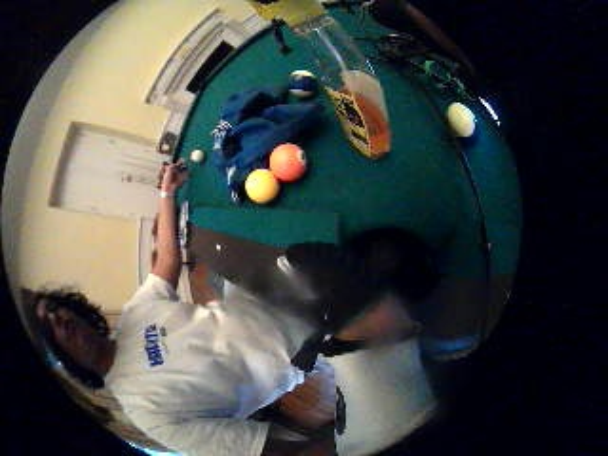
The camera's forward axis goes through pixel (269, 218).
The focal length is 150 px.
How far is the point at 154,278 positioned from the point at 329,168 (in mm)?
626

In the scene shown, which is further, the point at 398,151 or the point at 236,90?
the point at 236,90

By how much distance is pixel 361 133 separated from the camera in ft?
0.43

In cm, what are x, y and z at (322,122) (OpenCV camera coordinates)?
(8.9, -16.3, 21.5)

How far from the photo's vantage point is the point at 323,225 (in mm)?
162

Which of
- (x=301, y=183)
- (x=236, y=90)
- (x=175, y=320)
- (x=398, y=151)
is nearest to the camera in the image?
(x=398, y=151)

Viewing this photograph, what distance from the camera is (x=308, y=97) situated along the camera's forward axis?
0.773 ft

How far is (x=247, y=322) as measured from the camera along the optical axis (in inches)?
13.49

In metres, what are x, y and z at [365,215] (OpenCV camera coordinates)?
(0.120, -0.003, 0.164)

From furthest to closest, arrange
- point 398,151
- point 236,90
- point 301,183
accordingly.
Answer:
point 236,90 > point 301,183 > point 398,151

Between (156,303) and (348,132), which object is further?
(156,303)

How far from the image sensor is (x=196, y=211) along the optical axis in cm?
40.5

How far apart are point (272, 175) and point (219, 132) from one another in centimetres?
15.8

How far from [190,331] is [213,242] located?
257mm

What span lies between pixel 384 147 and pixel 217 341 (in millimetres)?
496

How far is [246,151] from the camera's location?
249mm

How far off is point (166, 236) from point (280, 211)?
1.639ft

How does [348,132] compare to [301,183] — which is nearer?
[348,132]

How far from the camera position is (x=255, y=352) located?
0.864ft

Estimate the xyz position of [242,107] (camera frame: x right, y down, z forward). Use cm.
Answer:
(-5.1, -20.6, 22.9)

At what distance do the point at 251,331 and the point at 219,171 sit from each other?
1.487 ft

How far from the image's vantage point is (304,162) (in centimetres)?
20.2

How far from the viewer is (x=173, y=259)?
0.48 metres
